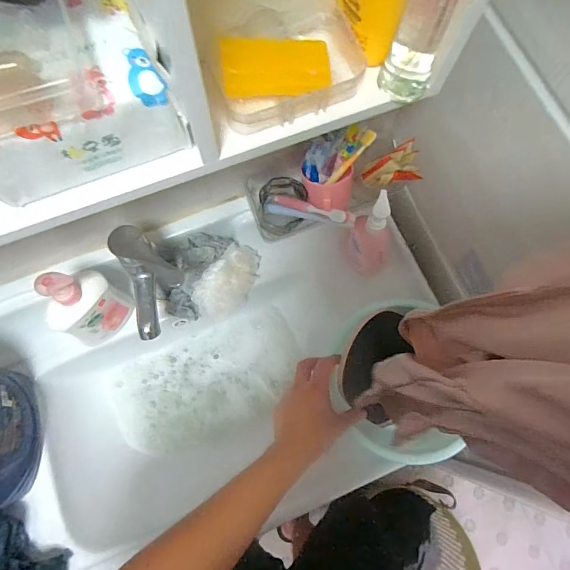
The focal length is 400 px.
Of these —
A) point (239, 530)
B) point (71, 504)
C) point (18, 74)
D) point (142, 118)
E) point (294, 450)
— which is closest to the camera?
point (18, 74)

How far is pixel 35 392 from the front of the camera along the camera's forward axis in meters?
0.621

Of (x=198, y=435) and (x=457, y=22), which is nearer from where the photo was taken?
(x=457, y=22)

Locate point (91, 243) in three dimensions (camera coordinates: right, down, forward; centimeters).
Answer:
(-30.0, -6.5, 62.6)

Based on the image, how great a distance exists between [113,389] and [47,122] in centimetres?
53.7

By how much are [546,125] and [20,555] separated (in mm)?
797

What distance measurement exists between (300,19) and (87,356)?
59.3 centimetres

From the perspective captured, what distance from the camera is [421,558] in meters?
1.169

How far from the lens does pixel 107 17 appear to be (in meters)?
0.278

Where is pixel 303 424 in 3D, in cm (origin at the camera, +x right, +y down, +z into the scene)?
(2.3, 17.2, 49.7)

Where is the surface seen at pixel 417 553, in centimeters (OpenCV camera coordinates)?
(38.5, 77.9, 117.2)

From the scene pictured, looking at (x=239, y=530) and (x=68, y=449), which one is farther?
(x=68, y=449)

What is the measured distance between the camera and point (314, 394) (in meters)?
0.521

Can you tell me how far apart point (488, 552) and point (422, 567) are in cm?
26.6

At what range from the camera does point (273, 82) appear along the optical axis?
0.333 meters

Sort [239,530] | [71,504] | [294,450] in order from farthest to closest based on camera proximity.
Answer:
1. [71,504]
2. [294,450]
3. [239,530]

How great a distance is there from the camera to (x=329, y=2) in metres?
0.365

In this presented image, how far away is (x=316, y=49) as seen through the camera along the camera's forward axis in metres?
0.342

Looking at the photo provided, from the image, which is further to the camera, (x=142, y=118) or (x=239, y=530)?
(x=239, y=530)

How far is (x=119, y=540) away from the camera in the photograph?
1.958 ft

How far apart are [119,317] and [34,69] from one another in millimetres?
428

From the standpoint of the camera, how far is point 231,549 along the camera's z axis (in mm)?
386

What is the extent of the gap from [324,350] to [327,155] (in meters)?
0.333
